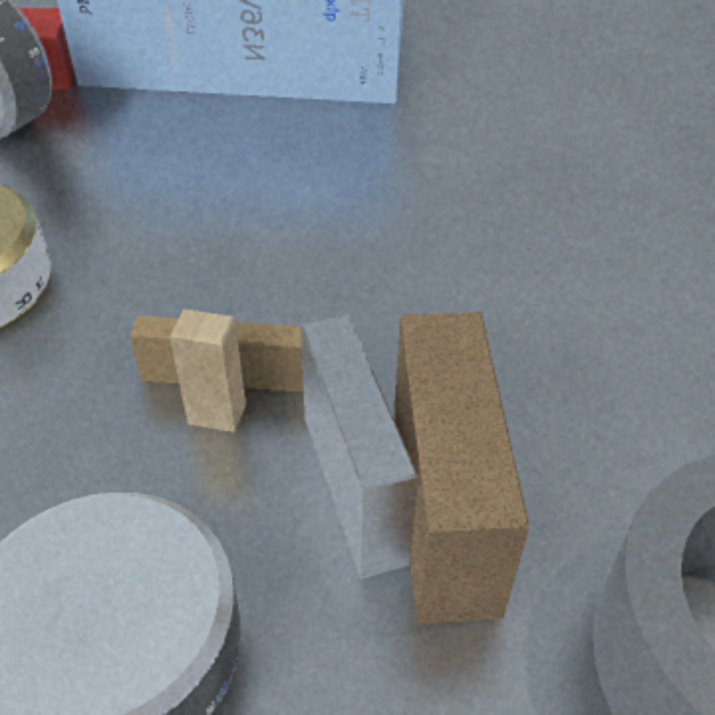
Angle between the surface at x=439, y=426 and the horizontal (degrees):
0
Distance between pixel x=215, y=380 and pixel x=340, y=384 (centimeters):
6
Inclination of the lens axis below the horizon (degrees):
47
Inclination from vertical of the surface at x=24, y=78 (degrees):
1
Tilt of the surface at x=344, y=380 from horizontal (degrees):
0
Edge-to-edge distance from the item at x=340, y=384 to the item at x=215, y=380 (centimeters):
3
